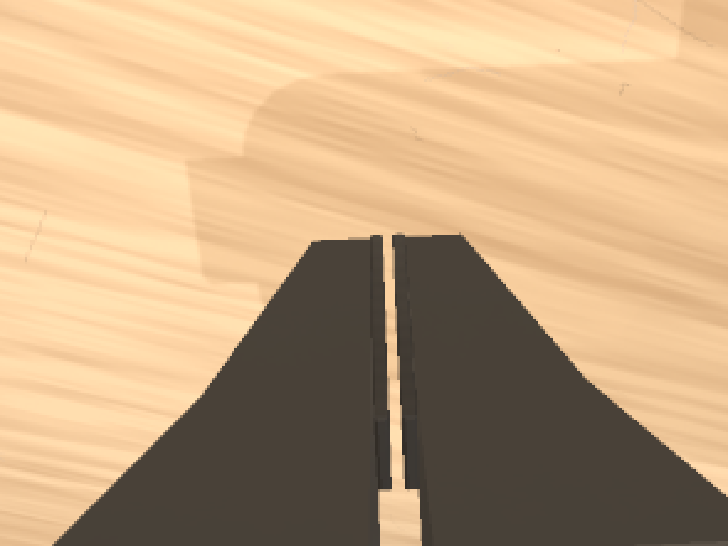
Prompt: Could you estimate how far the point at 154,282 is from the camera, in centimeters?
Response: It's about 18.6 centimeters away.

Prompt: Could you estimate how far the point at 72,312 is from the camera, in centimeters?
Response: It's about 19.1 centimeters away.

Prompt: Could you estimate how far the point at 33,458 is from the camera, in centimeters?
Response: It's about 21.3 centimeters away.

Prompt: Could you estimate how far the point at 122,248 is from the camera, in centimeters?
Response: It's about 18.2 centimeters away.

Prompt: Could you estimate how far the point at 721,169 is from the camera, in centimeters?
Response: It's about 17.2 centimeters away.

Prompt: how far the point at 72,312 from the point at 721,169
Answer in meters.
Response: Just about 0.121 meters.

